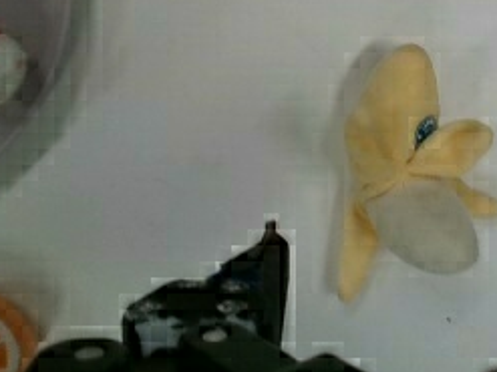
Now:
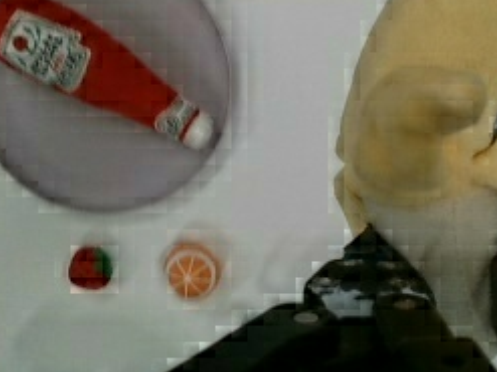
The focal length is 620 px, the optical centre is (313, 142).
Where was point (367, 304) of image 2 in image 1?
on the gripper
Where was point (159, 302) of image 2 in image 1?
out of view
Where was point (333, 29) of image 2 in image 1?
out of view
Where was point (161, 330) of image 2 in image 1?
out of view
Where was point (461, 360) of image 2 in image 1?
on the gripper
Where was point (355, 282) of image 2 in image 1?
on the gripper
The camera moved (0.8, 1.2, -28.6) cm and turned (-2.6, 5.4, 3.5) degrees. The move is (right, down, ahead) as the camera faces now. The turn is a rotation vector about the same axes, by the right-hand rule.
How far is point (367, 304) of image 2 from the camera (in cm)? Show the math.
Match in image 1: it moves with the camera, so can't triangulate
Depth by eye ≈ 11.3 cm
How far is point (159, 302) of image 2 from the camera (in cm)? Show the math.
Match in image 1: out of view, so can't triangulate
Depth by eye ≈ 59.4 cm
